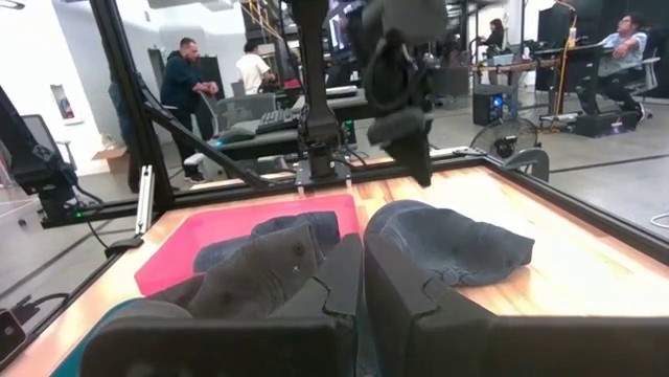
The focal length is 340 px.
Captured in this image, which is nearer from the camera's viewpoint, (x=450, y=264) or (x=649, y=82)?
(x=450, y=264)

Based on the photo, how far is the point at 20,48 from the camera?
3.372 meters

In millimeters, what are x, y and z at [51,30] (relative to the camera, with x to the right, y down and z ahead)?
(-2935, -1648, 3483)

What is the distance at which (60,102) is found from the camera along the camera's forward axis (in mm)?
3585

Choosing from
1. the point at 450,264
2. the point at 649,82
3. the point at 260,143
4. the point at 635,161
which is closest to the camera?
the point at 450,264

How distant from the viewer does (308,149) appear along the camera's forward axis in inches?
29.75

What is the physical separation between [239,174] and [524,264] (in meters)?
0.614

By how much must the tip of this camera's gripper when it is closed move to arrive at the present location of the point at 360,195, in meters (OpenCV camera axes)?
(0.042, -0.008, 0.584)

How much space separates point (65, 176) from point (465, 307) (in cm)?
91.7

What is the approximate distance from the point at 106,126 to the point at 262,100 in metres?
2.969

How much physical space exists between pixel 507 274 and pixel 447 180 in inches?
13.63

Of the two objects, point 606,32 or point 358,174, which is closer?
point 358,174

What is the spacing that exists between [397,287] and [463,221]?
390mm

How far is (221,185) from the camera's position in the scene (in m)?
0.839

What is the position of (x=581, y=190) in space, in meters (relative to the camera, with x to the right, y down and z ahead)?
(1.572, 0.001, 2.133)

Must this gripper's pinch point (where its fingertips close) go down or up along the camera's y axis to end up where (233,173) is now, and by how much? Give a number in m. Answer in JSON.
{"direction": "up", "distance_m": 0.058}

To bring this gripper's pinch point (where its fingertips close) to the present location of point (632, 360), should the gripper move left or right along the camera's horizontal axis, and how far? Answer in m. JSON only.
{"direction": "right", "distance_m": 0.020}

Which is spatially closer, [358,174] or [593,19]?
[358,174]

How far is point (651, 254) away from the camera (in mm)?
393

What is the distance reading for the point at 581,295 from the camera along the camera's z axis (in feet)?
1.140

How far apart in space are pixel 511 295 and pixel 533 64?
3.872m

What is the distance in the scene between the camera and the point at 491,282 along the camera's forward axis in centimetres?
37.9

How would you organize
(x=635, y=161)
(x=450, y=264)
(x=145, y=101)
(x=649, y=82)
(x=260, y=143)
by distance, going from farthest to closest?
1. (x=649, y=82)
2. (x=635, y=161)
3. (x=260, y=143)
4. (x=145, y=101)
5. (x=450, y=264)

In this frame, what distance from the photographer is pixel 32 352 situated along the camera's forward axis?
0.380 meters

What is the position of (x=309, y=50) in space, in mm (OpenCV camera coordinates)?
(-45, -253, 616)

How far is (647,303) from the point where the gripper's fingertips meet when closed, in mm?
378

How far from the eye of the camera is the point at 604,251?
1.349ft
